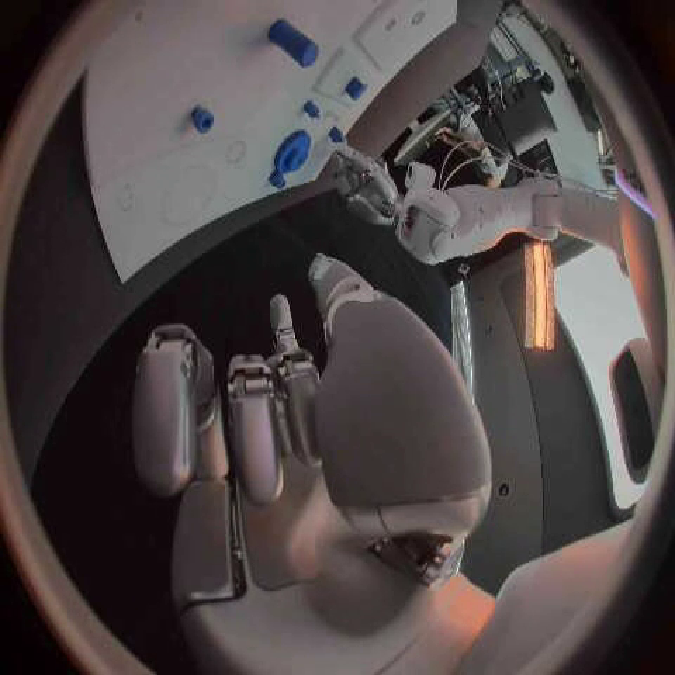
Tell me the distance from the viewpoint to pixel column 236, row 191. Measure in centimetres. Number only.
20.6
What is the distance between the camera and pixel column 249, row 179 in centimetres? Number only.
20.7
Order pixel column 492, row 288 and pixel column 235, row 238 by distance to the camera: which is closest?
pixel column 235, row 238
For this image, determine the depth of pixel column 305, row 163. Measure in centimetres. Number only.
28.8
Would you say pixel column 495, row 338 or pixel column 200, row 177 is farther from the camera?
pixel column 495, row 338
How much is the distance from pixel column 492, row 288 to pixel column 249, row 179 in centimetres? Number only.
265.3
